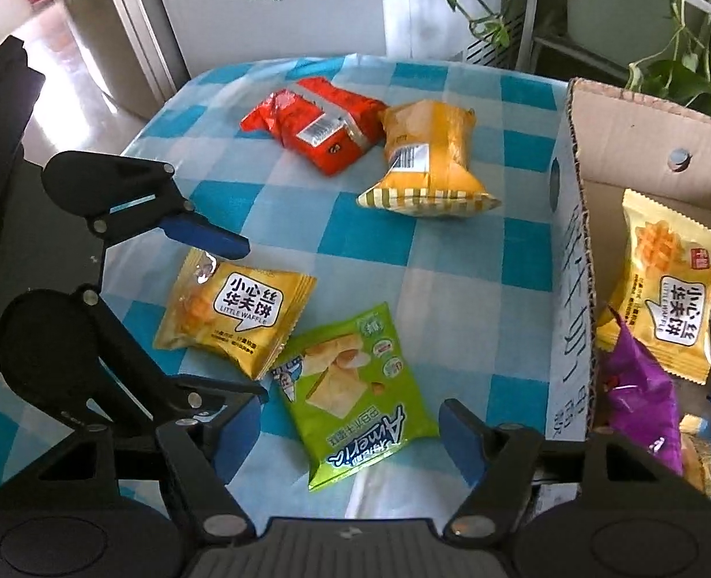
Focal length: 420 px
### Estimate the camera's range to the red packet at pixel x=318, y=122. (in cm)
30.2 cm

### What's the depth to the cardboard box at pixel x=571, y=265, in cm?
19.1 cm

### Could you estimate how far the green cracker packet at pixel x=357, y=391 is from the camera, in cm?
20.0 cm

